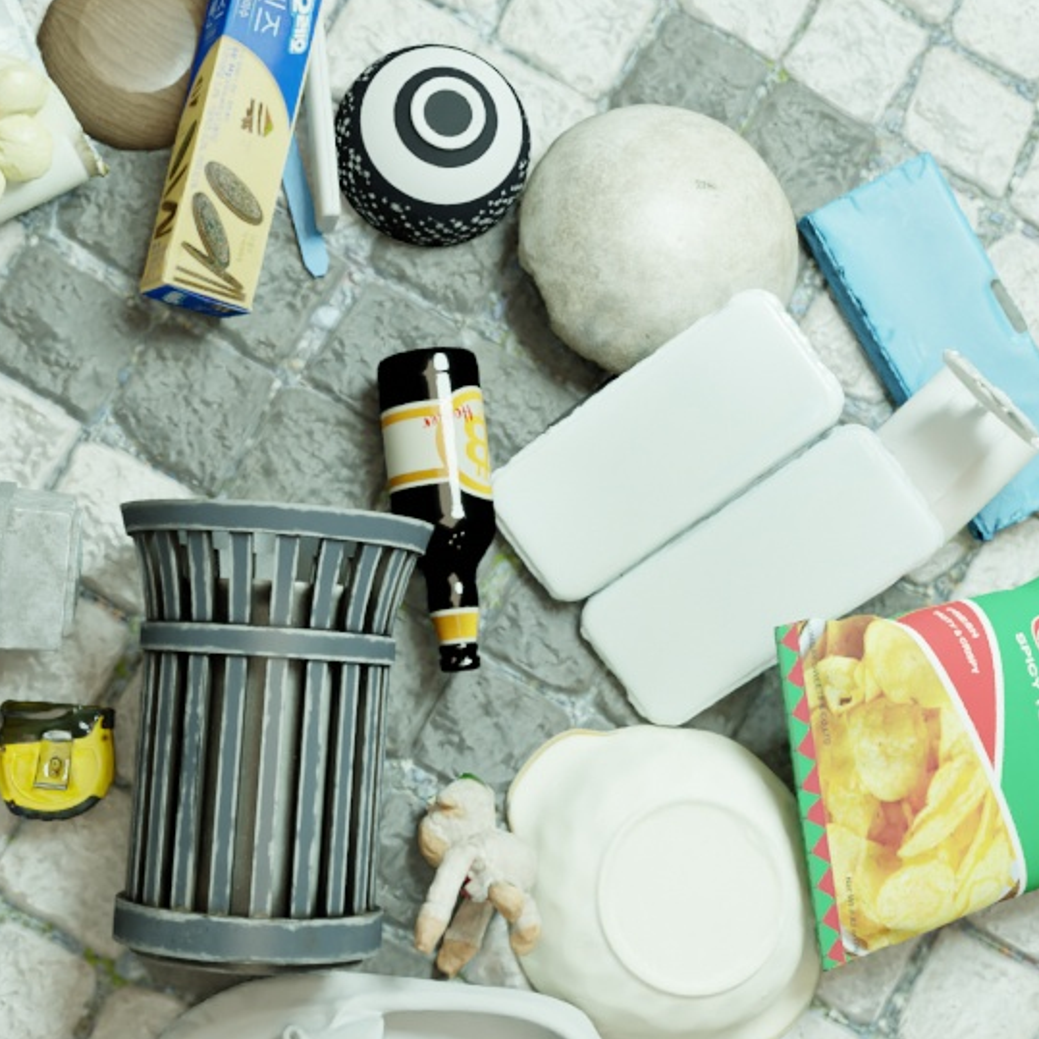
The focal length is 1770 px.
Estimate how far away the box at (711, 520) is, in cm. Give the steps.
Edge pixels: (540, 586), (834, 374)
Real size: about 20.6 cm
Apparent size = sqrt((834 - 540)^2 + (586 - 374)^2) = 362 px
Distance = focal length * real size / apparent size = 1770 * 20.6 / 362 = 100.7 cm
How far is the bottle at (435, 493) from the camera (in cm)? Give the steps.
Edge pixels: (425, 348), (458, 672)
Real size: about 18.5 cm
Apparent size = sqrt((458 - 425)^2 + (672 - 348)^2) = 326 px
Distance = focal length * real size / apparent size = 1770 * 18.5 / 326 = 100.4 cm
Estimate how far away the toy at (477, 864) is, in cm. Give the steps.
Edge pixels: (447, 784), (460, 971)
Real size: about 10.3 cm
Apparent size = sqrt((460 - 447)^2 + (971 - 784)^2) = 187 px
Distance = focal length * real size / apparent size = 1770 * 10.3 / 187 = 97.5 cm
